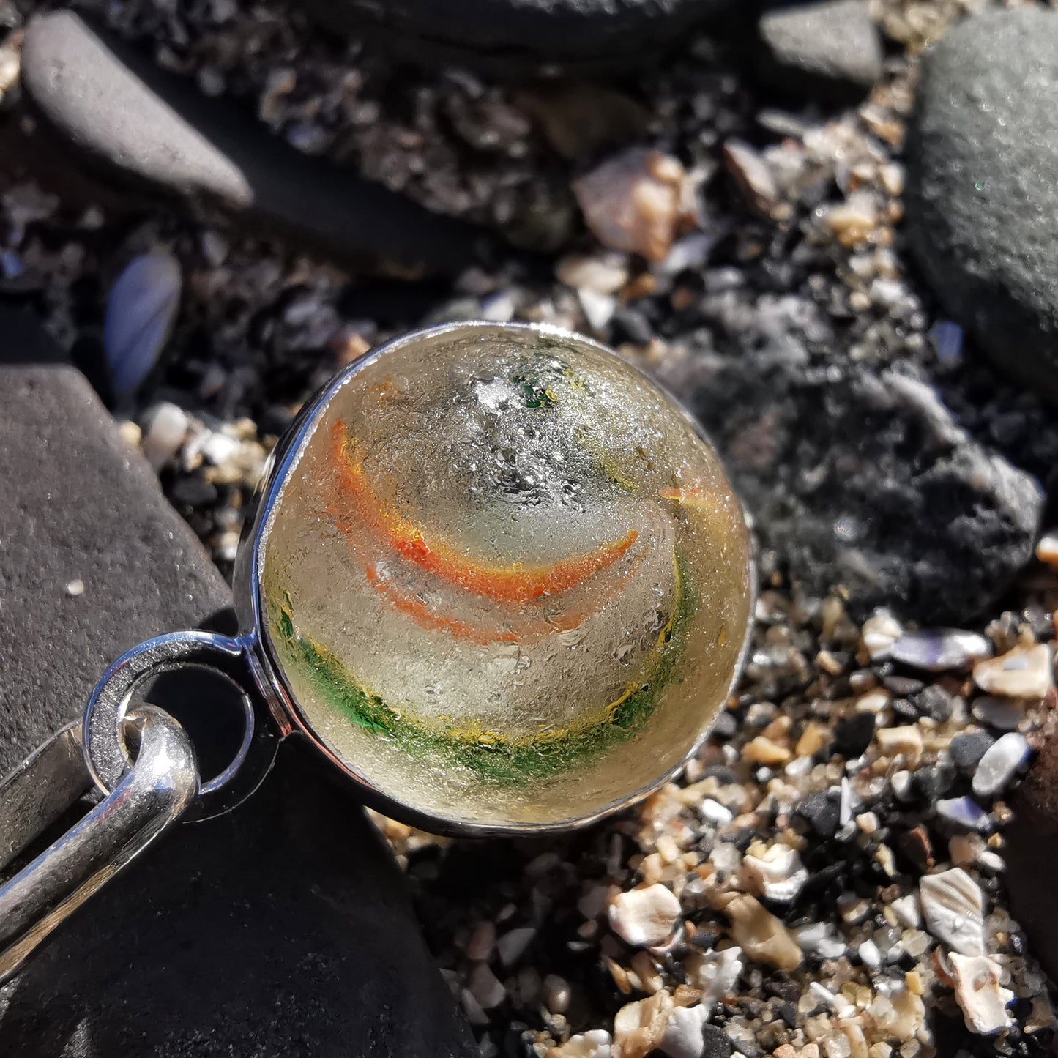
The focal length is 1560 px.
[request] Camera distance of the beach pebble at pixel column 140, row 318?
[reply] The beach pebble at pixel column 140, row 318 sits 59 millimeters from the camera.
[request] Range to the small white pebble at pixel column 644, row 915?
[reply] In camera coordinates, the small white pebble at pixel column 644, row 915 has a depth of 52 millimeters.
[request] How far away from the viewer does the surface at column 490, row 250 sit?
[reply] Along the camera's viewing axis, the surface at column 490, row 250 is 63 millimeters out.
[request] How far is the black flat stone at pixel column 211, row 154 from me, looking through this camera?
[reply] The black flat stone at pixel column 211, row 154 lies at roughly 59 millimeters from the camera.
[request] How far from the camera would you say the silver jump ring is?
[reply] From the look of it, the silver jump ring is 47 millimeters from the camera.
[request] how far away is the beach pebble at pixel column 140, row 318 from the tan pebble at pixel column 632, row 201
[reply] Going straight from the tan pebble at pixel column 632, row 201 to the beach pebble at pixel column 140, row 318 covers 20 millimeters.
